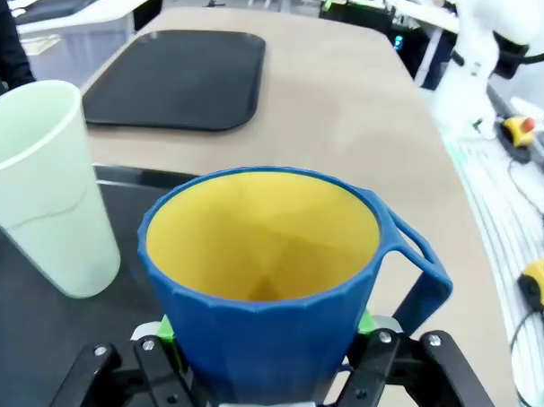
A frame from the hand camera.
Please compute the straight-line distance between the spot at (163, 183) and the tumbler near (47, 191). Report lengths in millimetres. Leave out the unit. 179
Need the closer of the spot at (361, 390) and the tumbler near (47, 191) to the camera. spot at (361, 390)
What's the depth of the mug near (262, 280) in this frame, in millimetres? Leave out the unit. 145
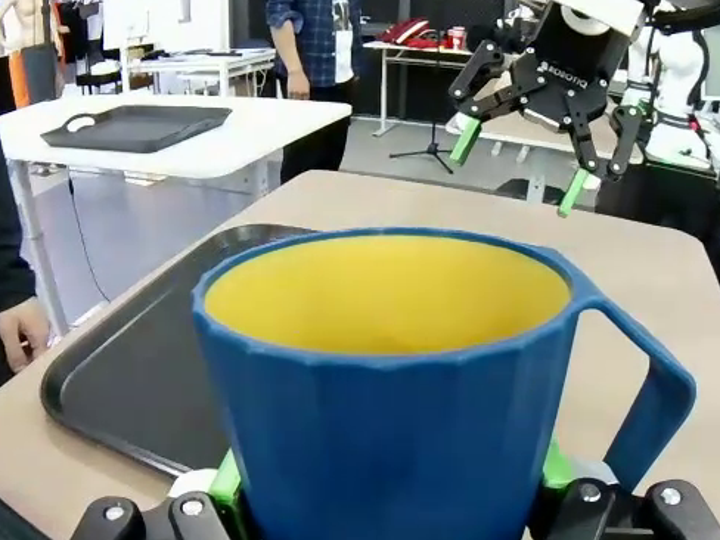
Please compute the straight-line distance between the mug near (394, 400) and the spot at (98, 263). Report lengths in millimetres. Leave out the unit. 2634
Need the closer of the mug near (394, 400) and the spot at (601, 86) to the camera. mug near (394, 400)
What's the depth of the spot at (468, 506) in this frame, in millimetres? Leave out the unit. 83
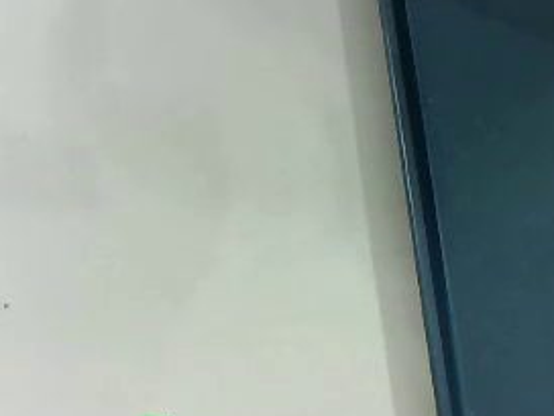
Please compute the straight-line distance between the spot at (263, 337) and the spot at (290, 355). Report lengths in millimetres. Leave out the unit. 12
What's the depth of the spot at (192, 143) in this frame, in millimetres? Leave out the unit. 276
